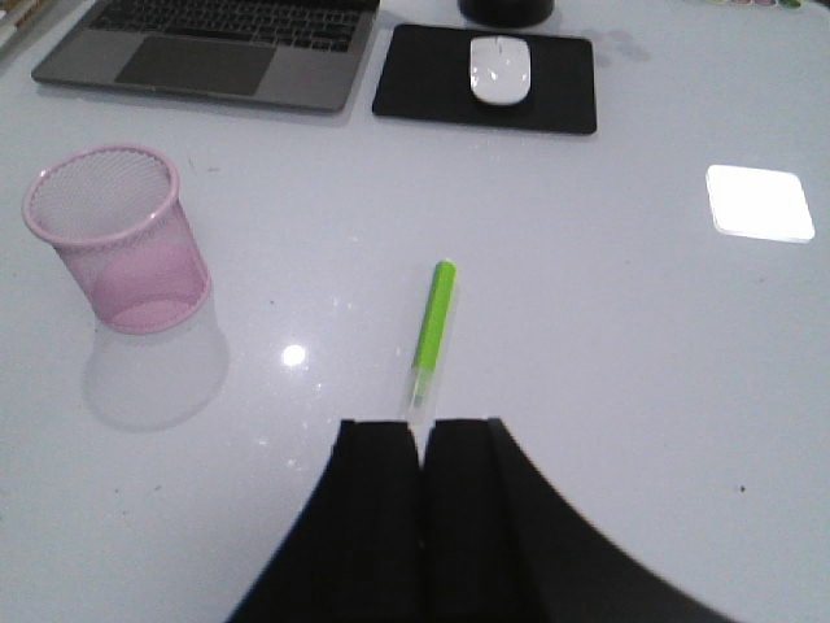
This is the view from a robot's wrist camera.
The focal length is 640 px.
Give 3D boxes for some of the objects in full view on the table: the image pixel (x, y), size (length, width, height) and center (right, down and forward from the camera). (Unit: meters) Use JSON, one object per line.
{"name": "pink mesh cup", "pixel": [114, 216], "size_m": [0.085, 0.084, 0.100], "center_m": [-0.190, -0.043, 0.425]}

